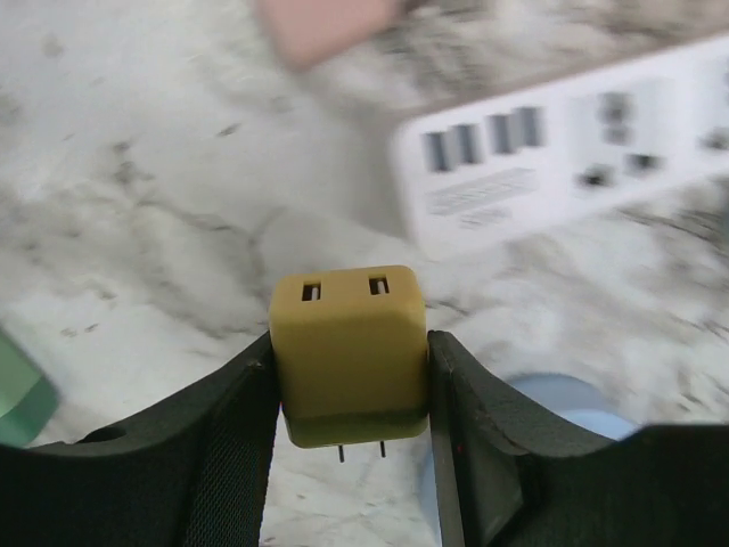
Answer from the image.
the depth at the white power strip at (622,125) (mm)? roughly 163 mm
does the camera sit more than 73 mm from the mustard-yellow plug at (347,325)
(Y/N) Y
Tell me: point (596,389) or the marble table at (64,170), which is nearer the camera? the marble table at (64,170)
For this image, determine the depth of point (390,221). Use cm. roughly 19.2 cm
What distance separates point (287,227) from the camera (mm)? roughly 185 mm
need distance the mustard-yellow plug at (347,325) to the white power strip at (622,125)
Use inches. roughly 4.7 in
